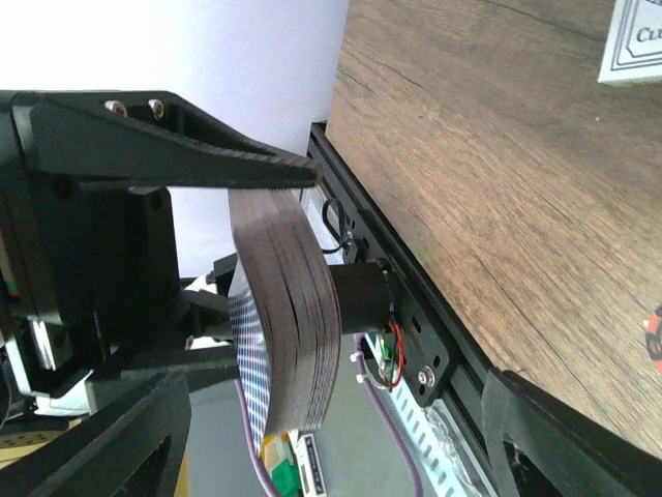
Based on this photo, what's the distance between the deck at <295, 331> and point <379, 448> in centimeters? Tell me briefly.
Looks like 37.4 centimeters.
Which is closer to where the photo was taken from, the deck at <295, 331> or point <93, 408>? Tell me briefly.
The closer one is the deck at <295, 331>.
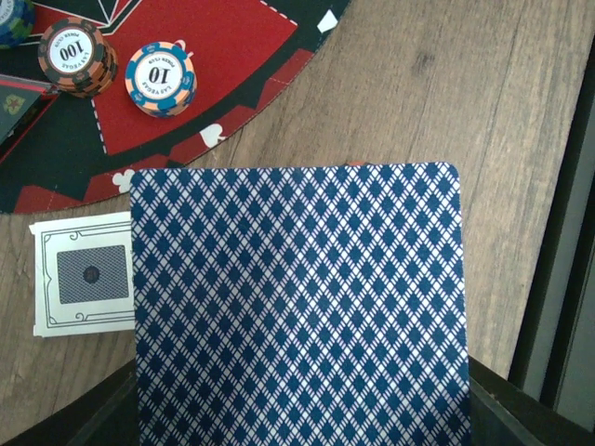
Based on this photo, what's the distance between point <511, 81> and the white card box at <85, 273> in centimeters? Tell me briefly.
Looks like 26.2 centimeters.
